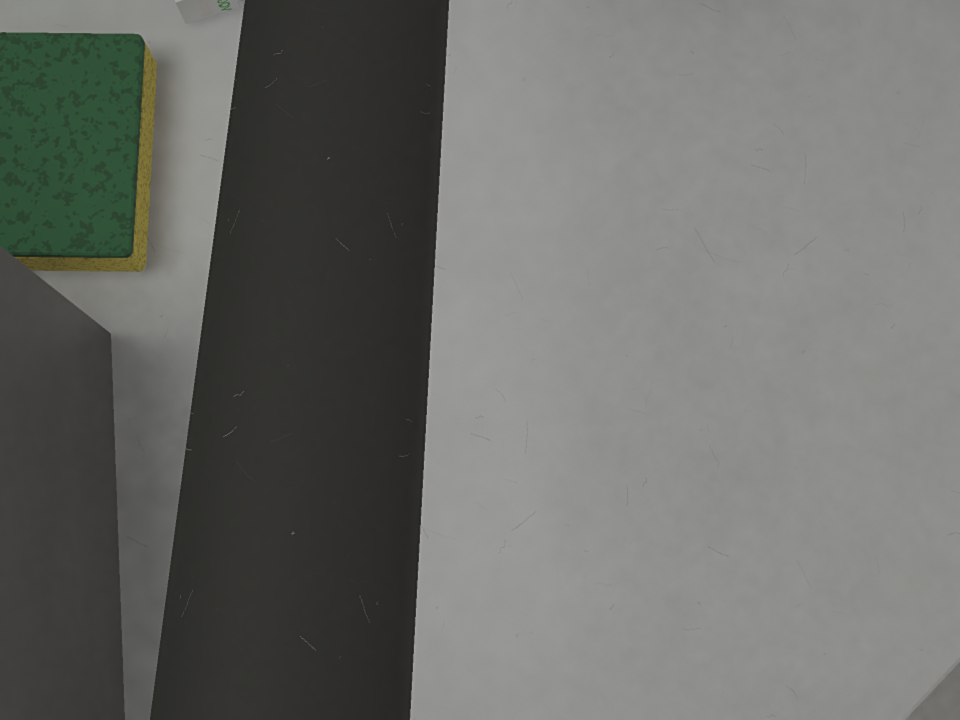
- dist the surface at (x=299, y=715) to the surface at (x=555, y=77), in millimetres? No need to be exact.
- Around 504 mm
- dist the surface at (x=295, y=566) to the surface at (x=167, y=503), in millimetres? No need to be exact.
- Around 428 mm
- dist the surface at (x=817, y=264) to the surface at (x=57, y=408), in millimetres? No need to be exact.
- Around 353 mm
- Give me the depth of the surface at (x=555, y=77). (Unit: millimetres) No need to be exact.
- Around 677 mm
- The surface at (x=167, y=503) or the surface at (x=299, y=715): which one is farther away from the camera?
- The surface at (x=167, y=503)
